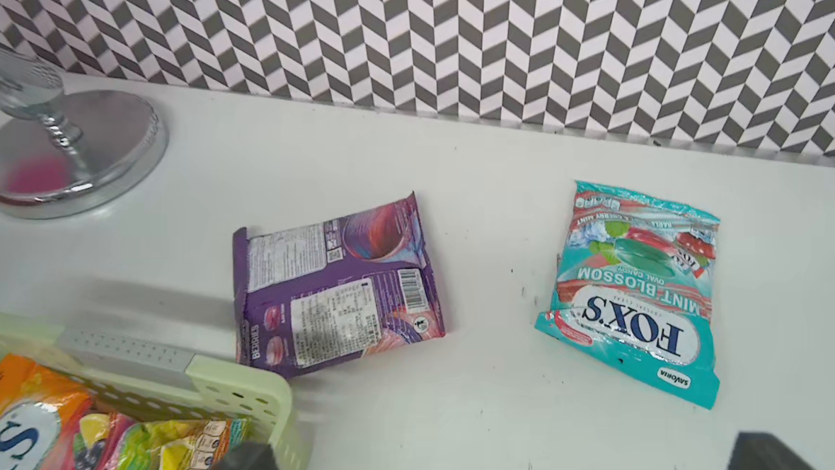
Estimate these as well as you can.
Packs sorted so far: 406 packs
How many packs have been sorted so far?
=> So far, 406 packs have been sorted.
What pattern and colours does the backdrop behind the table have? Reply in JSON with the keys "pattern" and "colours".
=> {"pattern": "zigzag of slanted blocks", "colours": ["dark grey", "white"]}
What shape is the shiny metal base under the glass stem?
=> The shiny metal base is round, like a disc.
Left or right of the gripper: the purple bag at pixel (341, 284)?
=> I'm going with left.
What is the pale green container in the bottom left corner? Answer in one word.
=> Basket
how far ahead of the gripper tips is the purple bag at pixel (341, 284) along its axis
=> Approx. 240 millimetres.
